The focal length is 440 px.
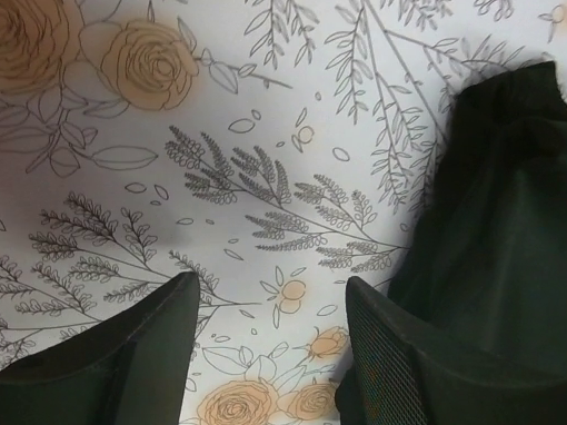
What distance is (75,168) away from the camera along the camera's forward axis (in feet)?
0.462

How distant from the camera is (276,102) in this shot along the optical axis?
15.0 centimetres

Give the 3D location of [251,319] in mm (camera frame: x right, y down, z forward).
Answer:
(-14, 47, 187)

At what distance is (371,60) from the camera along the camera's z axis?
6.04 inches

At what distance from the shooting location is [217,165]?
15.4cm

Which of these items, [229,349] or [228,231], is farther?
[229,349]

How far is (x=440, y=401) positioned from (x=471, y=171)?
116 mm

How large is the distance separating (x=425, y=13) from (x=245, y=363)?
15.8 centimetres

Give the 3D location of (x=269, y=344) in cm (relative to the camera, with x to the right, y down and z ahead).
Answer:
(-0.6, 6.0, 19.6)

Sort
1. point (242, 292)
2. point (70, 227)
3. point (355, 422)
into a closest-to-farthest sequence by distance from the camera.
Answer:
1. point (70, 227)
2. point (242, 292)
3. point (355, 422)

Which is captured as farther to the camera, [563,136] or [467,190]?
[467,190]

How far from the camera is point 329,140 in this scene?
0.531 ft

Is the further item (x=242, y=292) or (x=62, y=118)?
(x=242, y=292)

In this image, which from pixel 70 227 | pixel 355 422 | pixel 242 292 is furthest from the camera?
pixel 355 422

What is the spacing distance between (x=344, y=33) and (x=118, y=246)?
0.107 meters

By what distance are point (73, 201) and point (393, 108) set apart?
0.386 ft

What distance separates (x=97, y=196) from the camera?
5.77 inches

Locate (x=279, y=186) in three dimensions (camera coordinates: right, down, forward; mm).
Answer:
(-2, -10, 164)

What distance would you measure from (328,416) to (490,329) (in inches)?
3.94

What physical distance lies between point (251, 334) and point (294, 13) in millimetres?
128

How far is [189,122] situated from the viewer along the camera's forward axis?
145mm

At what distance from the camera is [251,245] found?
171mm

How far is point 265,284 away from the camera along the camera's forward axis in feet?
0.595
